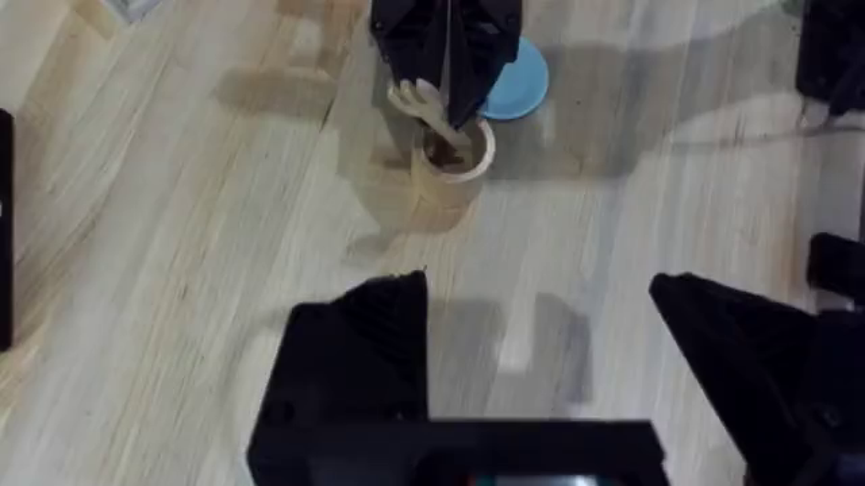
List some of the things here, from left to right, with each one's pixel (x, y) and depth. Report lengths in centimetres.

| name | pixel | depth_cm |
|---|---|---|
| wooden cup | [450, 186] | 34.0 |
| blue round lid | [522, 85] | 40.8 |

